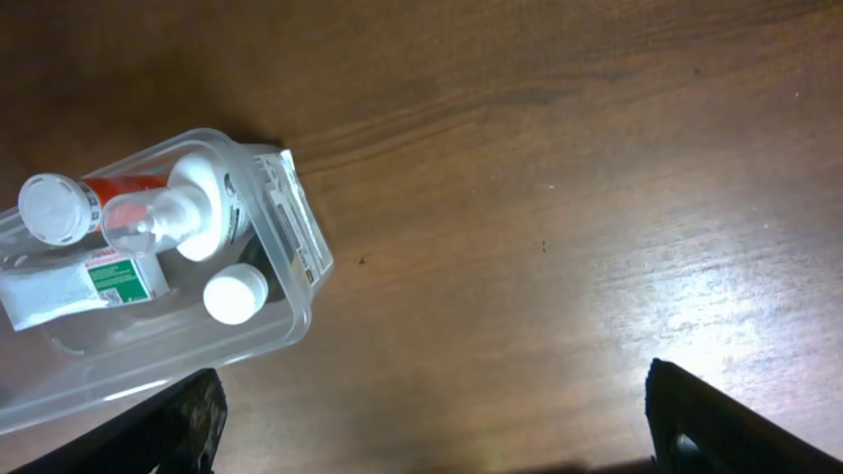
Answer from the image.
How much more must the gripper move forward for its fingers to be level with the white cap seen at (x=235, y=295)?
The along-axis distance from the fingertips to the white cap seen at (x=235, y=295) works out to 4.9 in.
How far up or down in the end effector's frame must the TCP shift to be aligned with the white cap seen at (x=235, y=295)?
The gripper's vertical error to the white cap seen at (x=235, y=295), expressed in its own frame, is 2.2 in down.
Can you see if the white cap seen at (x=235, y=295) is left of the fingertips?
yes
